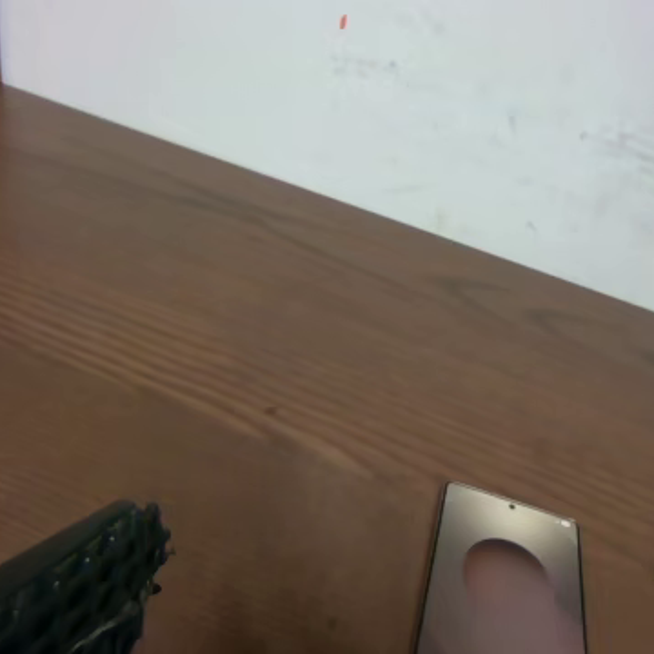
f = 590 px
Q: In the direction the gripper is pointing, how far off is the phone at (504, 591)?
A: 12.6 centimeters
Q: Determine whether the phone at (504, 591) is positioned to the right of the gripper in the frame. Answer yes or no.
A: yes
